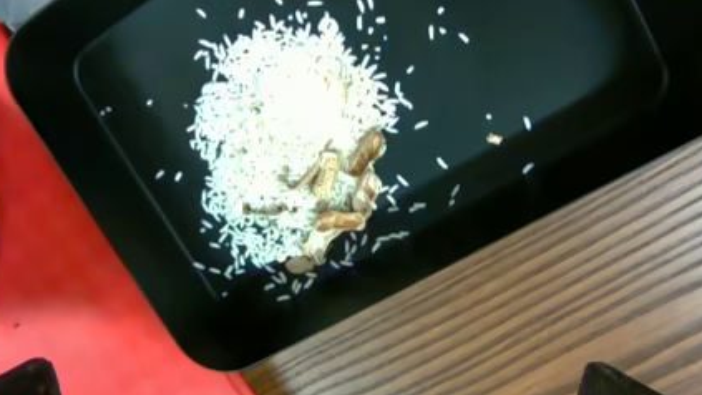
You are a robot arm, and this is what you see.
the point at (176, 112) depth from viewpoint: 267 millimetres
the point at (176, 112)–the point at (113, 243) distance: 72 millimetres
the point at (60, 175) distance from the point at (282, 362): 158 millimetres
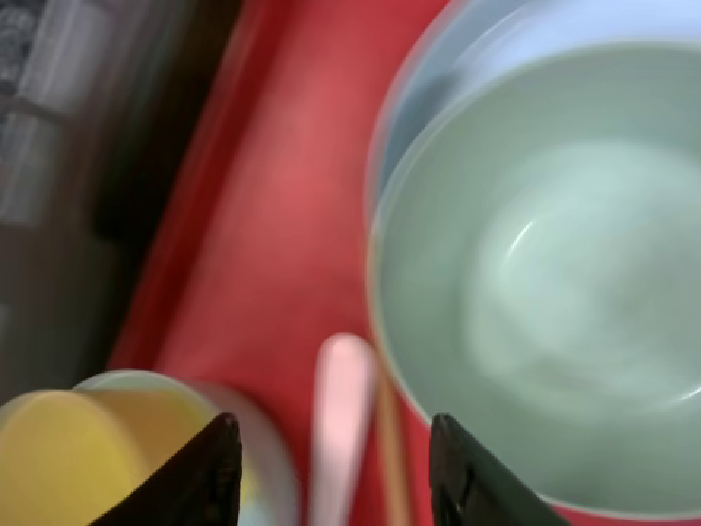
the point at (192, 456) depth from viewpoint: 72 millimetres
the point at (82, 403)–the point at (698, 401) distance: 197 millimetres
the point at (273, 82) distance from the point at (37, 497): 189 millimetres
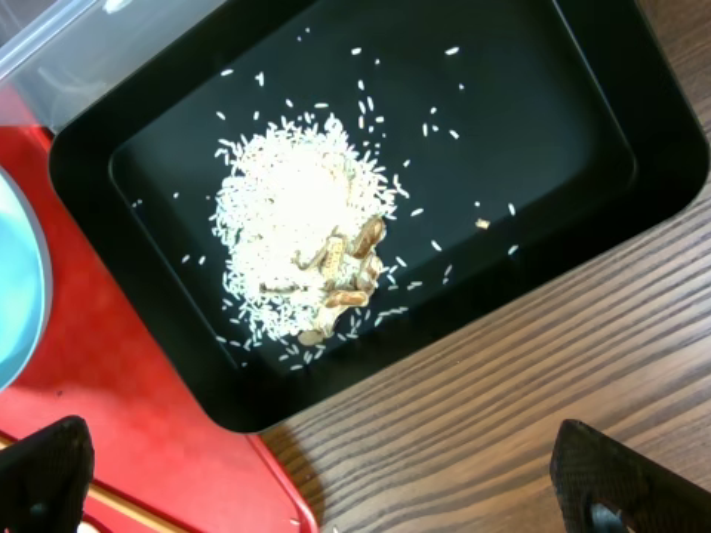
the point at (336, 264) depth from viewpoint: 258 millimetres
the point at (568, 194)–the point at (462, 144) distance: 61 millimetres
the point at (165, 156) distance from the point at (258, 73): 70 millimetres
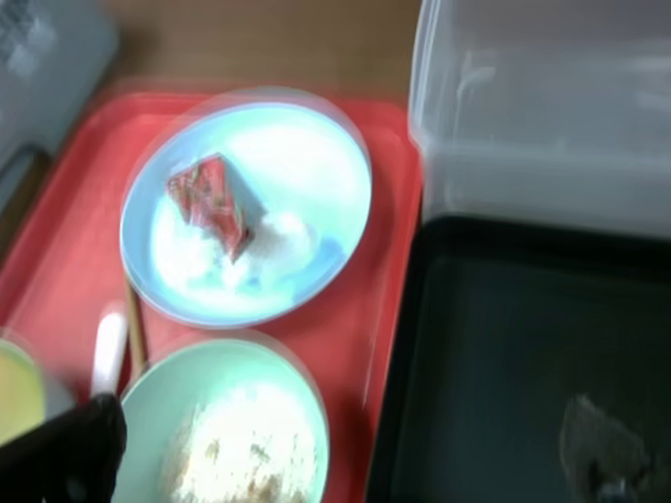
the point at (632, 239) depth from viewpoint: 252 millimetres
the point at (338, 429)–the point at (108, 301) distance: 192 millimetres
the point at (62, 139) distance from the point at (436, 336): 379 millimetres
